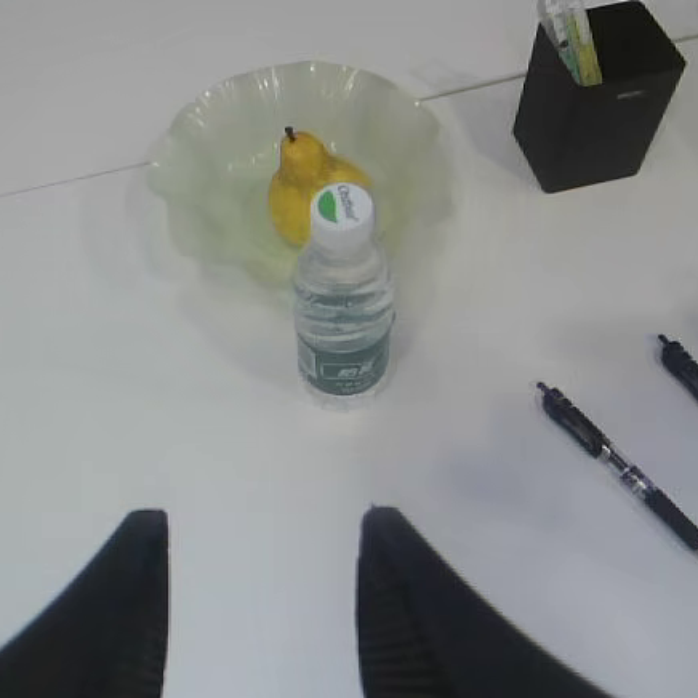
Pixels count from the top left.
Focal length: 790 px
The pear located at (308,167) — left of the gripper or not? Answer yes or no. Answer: No
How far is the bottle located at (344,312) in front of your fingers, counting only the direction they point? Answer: Roughly 30.8 cm ahead of the tips.
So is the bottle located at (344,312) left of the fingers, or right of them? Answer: Pretty sure it's right.
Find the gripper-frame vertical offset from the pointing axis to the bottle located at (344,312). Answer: You'd move 5.8 cm down.
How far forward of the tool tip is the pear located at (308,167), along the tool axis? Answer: Around 44.8 cm to go.
